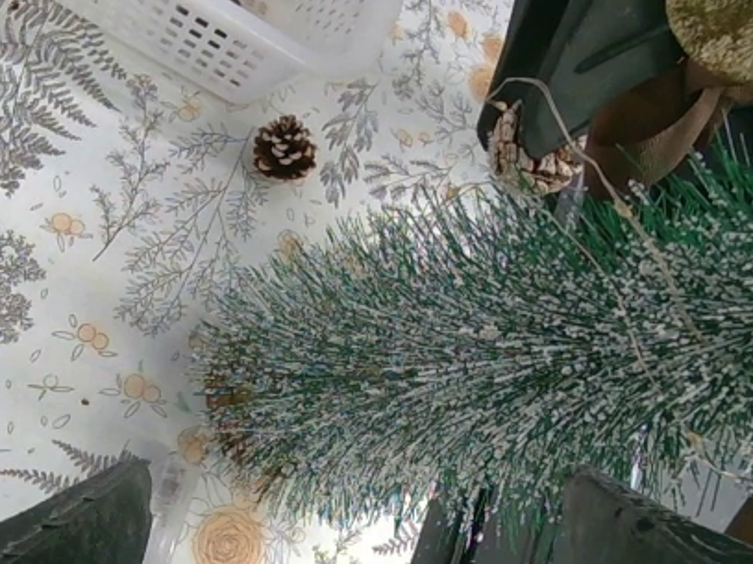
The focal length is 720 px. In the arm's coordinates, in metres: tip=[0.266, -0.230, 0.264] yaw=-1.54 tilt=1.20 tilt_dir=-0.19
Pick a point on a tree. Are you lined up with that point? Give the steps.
Tree: at (752, 318)
Going straight down, the gripper lands at: (108, 547)
Error right in the image ≈ 0.061 m
Error up in the image ≈ 0.030 m
Image right, in the arm's axes = (cos(yaw), sin(yaw)) = (cos(-1.54), sin(-1.54)) = (0.031, -1.000)
Image up, in the arm's axes = (-sin(yaw), cos(yaw)) = (1.000, 0.031)
Move = error right * image right + error up * image up = 0.061 * (0.031, -1.000) + 0.030 * (1.000, 0.031) = (0.032, -0.060) m
New position = tip + move = (0.266, -0.230) + (0.032, -0.060) = (0.298, -0.290) m
Length of the move = sqrt(0.032^2 + (-0.060)^2) = 0.068 m
Lined up (within 0.02 m)? 0.068 >= 0.02, so no
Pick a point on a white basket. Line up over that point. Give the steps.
White basket: at (324, 26)
Going straight down, the gripper lands at: (108, 547)
Error right in the image ≈ 0.076 m
Error up in the image ≈ 0.295 m
Image right, in the arm's axes = (cos(yaw), sin(yaw)) = (cos(-1.54), sin(-1.54)) = (0.031, -1.000)
Image up, in the arm's axes = (-sin(yaw), cos(yaw)) = (1.000, 0.031)
Move = error right * image right + error up * image up = 0.076 * (0.031, -1.000) + 0.295 * (1.000, 0.031) = (0.297, -0.067) m
New position = tip + move = (0.266, -0.230) + (0.297, -0.067) = (0.563, -0.297) m
Length of the move = sqrt(0.297^2 + (-0.067)^2) = 0.304 m
Lined up before the move (within 0.02 m)? 0.304 >= 0.02, so no
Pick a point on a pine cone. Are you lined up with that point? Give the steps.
Pine cone: at (282, 150)
Going straight down, the gripper lands at: (108, 547)
Error right in the image ≈ 0.067 m
Error up in the image ≈ 0.228 m
Image right, in the arm's axes = (cos(yaw), sin(yaw)) = (cos(-1.54), sin(-1.54)) = (0.031, -1.000)
Image up, in the arm's axes = (-sin(yaw), cos(yaw)) = (1.000, 0.031)
Move = error right * image right + error up * image up = 0.067 * (0.031, -1.000) + 0.228 * (1.000, 0.031) = (0.230, -0.060) m
New position = tip + move = (0.266, -0.230) + (0.230, -0.060) = (0.496, -0.290) m
Length of the move = sqrt(0.230^2 + (-0.060)^2) = 0.238 m
Lined up (within 0.02 m)? 0.238 >= 0.02, so no
